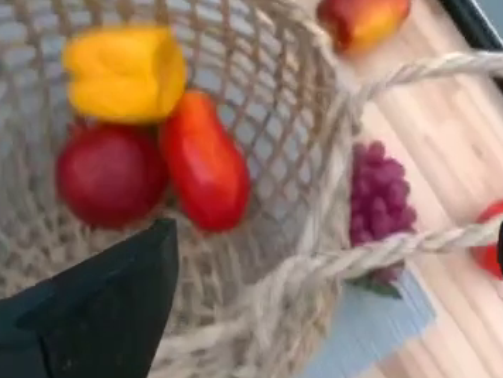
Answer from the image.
Q1. To get the red apple sliding away from the red pepper at pixel x=205, y=163, which side of it do I hit, left or right, camera view?
A1. Right

Q2. If the two objects switched spots, which would shift right in the camera's view, the red pepper at pixel x=205, y=163 or the red apple?
A2. The red apple

Q3. If the picture loses rows of pixels from its bottom, does the red apple outlast the yellow pepper at pixel x=123, y=71?
A3. No

Q4. Sweeping your gaze down the frame from its upper edge, which would you notice first, the yellow pepper at pixel x=123, y=71 or the red apple?
A4. The yellow pepper

